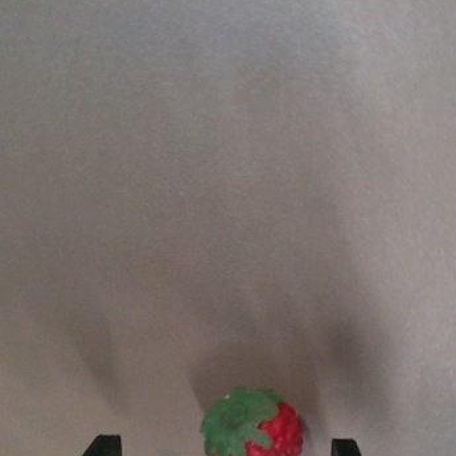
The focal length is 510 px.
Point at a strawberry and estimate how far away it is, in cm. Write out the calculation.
Location: (251, 431)
Opposite edges: (205, 438), (302, 438)
Span in pixels = 302 - 205 = 97 px
Real span ≈ 3.0 cm
Distance from the camera = focal length * real span / span in pixels = 510 * 3.0 / 97 = 15.8 cm
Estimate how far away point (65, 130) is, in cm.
17.8
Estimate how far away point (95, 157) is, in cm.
17.8
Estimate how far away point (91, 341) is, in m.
0.186
